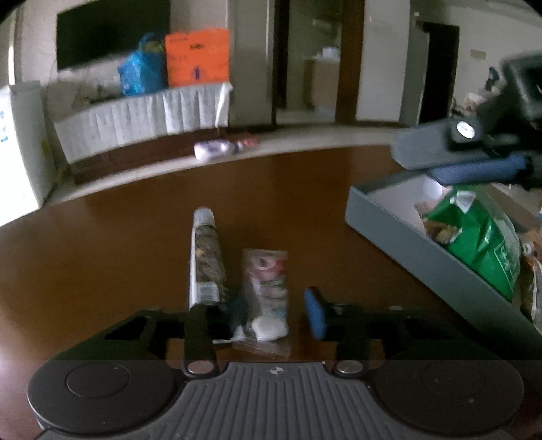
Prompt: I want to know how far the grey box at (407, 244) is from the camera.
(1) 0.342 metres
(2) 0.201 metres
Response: 2

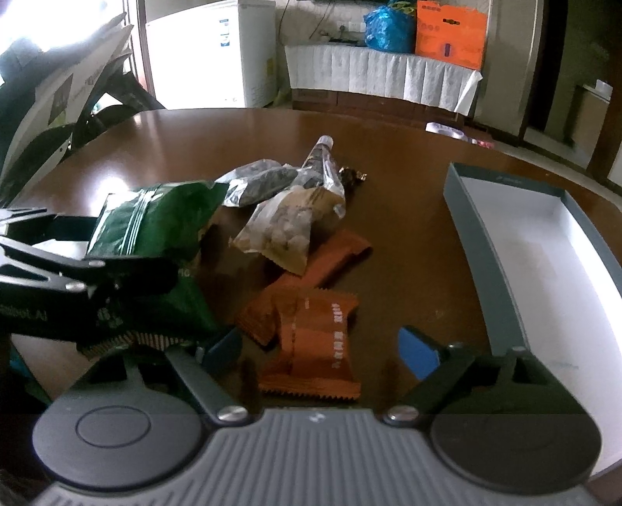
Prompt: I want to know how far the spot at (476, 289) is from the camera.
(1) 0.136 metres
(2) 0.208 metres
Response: 2

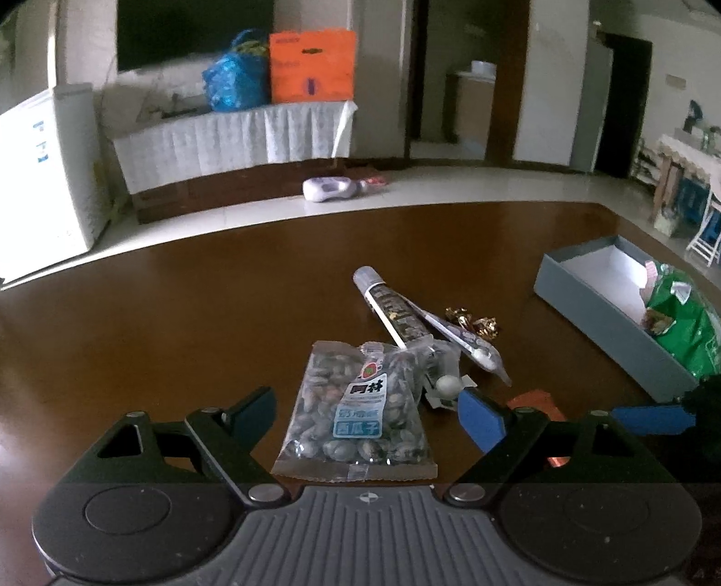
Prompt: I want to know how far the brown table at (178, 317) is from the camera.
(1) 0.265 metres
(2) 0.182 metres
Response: 1

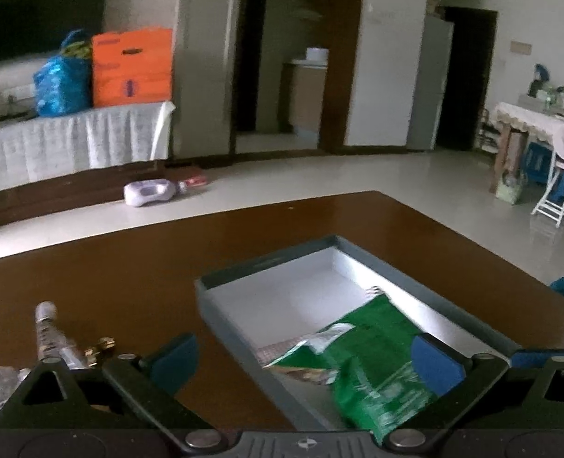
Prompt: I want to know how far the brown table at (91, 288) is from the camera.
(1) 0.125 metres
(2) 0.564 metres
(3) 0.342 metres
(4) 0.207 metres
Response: 3

